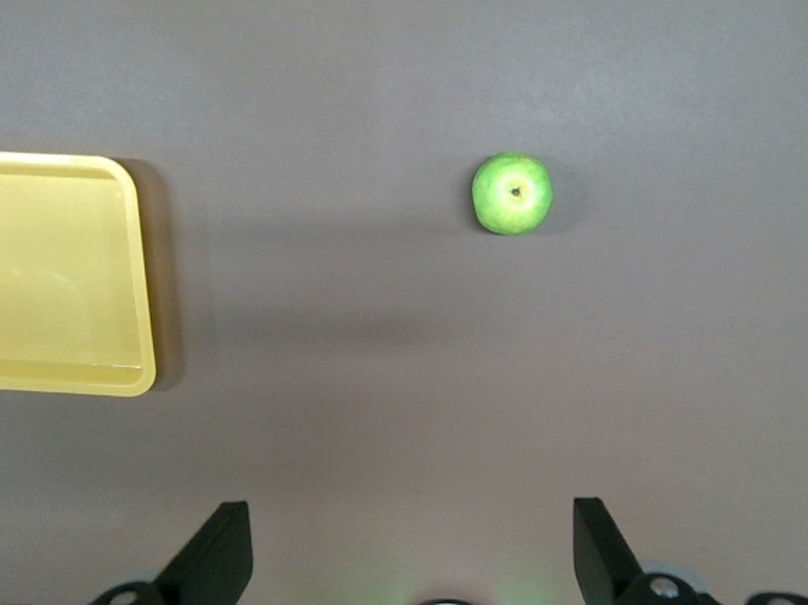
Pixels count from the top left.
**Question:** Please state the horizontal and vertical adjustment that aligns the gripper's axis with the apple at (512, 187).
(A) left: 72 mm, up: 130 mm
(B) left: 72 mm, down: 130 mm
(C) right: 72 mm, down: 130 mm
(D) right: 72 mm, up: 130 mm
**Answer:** D

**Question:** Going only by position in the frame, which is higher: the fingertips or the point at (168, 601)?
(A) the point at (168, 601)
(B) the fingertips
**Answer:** B

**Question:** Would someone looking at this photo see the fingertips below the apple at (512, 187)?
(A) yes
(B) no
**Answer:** A

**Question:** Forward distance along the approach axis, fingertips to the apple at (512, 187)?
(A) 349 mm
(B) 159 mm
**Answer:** A

